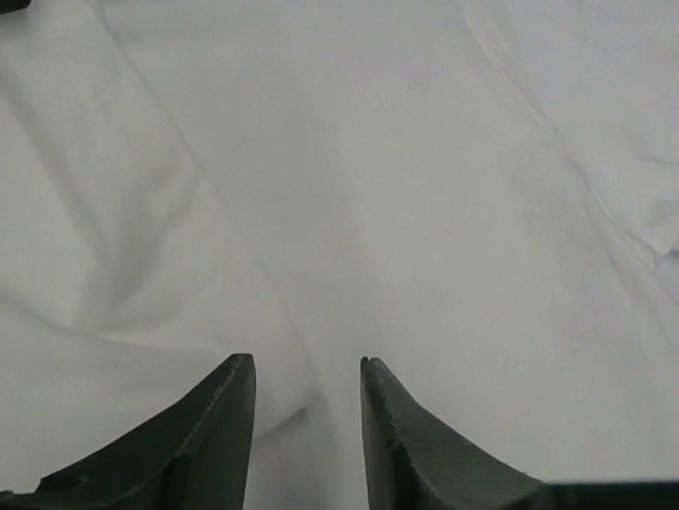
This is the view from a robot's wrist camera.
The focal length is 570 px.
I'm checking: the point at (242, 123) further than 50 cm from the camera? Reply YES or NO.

NO.

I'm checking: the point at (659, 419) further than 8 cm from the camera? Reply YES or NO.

YES.

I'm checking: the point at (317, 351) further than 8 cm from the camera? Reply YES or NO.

YES.

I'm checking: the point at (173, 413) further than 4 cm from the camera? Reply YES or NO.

YES.

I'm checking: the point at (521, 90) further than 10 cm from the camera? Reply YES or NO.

YES.

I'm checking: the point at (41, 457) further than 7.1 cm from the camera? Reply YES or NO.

YES.

